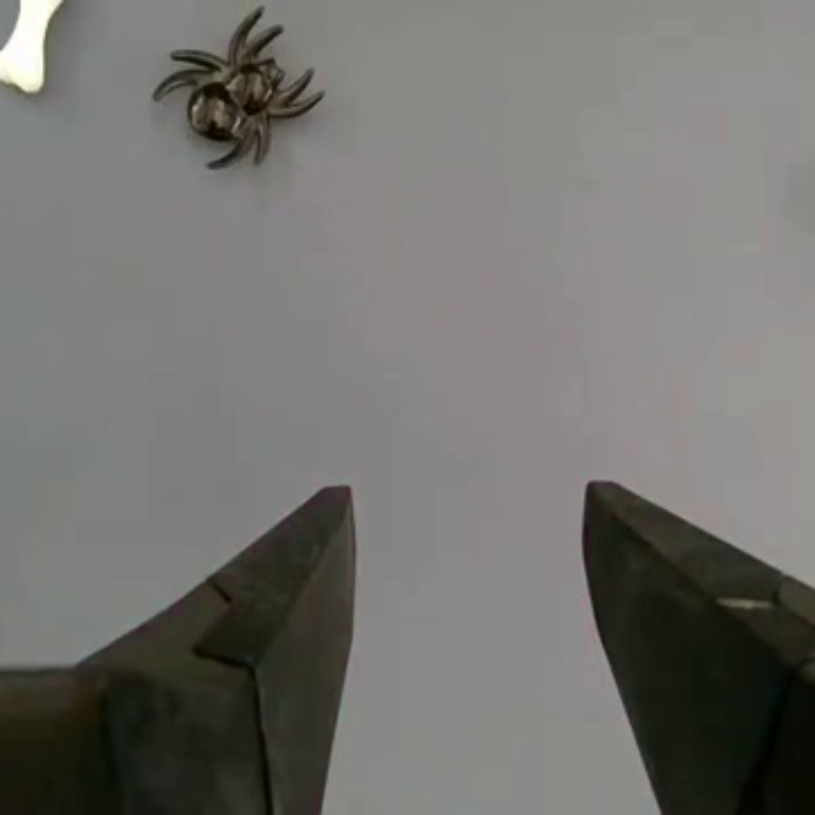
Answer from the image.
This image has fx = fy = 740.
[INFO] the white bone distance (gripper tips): 12.9 cm.
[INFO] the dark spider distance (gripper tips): 10.6 cm.
